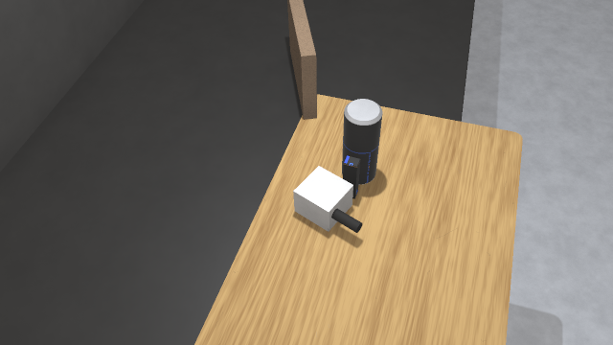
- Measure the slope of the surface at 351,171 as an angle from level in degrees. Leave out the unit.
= 89
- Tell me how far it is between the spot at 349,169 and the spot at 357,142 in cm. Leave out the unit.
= 4
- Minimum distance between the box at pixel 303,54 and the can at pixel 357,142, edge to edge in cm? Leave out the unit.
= 11
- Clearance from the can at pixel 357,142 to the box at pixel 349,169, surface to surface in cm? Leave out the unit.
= 1
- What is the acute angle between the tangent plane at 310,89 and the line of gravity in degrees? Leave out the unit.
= 0
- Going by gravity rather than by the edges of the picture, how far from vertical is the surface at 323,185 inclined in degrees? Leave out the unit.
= 90
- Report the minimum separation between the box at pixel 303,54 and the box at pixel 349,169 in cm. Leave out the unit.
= 16
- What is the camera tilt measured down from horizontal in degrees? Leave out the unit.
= 49
